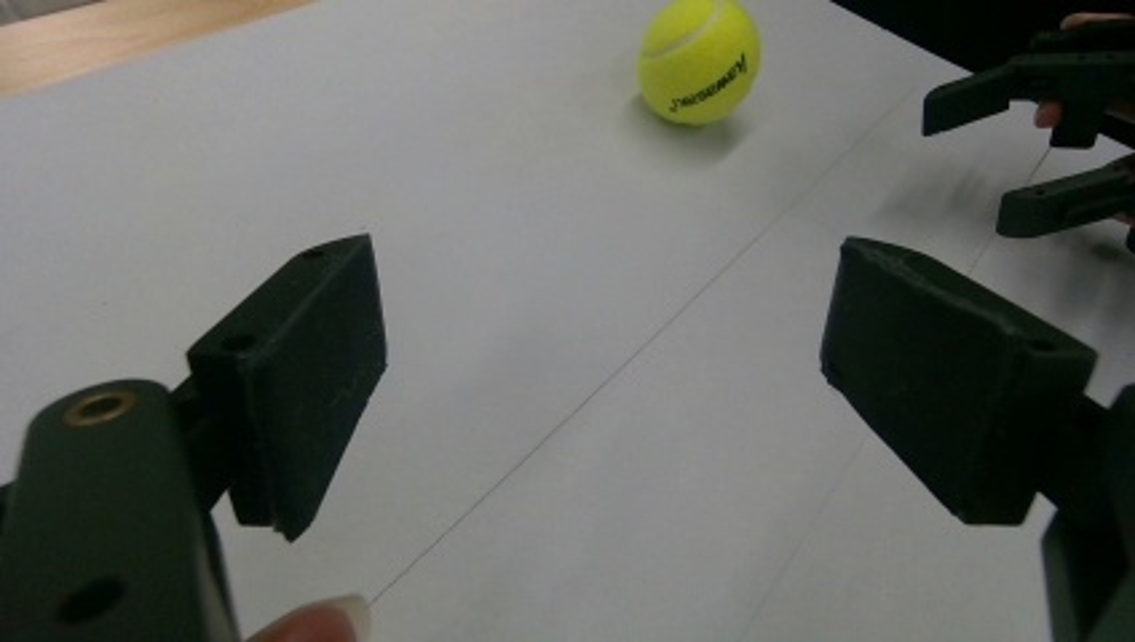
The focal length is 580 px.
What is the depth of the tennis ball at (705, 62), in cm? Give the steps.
Real span ≈ 6.1 cm
Endpoints: (641, 62), (758, 62)
Span in pixels = 758 - 641 = 117 px
Distance = focal length × real span / span in pixels = 580 × 6.1 / 117 = 30.2 cm
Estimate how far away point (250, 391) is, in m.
0.069
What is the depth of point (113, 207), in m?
0.249
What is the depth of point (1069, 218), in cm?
24.1
